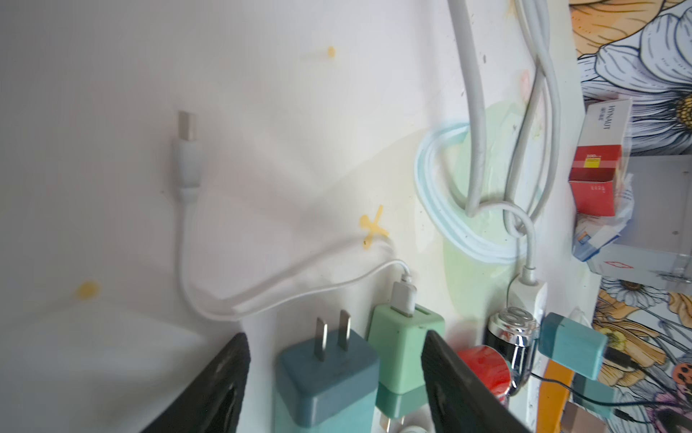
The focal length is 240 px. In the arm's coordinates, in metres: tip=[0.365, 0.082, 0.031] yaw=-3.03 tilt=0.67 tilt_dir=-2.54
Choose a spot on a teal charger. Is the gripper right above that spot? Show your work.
Teal charger: pixel (328, 368)
Going straight down, the gripper lands at: (320, 327)
Gap right in the image ≈ -0.002 m
Gap up in the image ≈ -0.010 m
Image right, in the arm's axes = (cos(yaw), sin(yaw)) = (cos(-3.03), sin(-3.03)) = (-0.994, -0.111)
Image up, in the arm's axes = (-sin(yaw), cos(yaw)) = (0.111, -0.994)
Move = gap right · image right + gap up · image up = -0.002 · (-0.994, -0.111) + (-0.010) · (0.111, -0.994) = (0.001, 0.010) m
New position = tip + move = (0.365, 0.082) + (0.001, 0.010) = (0.366, 0.092) m
Length of the move = √(0.001² + 0.010²) = 0.010 m
Lined up (within 0.02 m)? 0.010 < 0.02, so yes
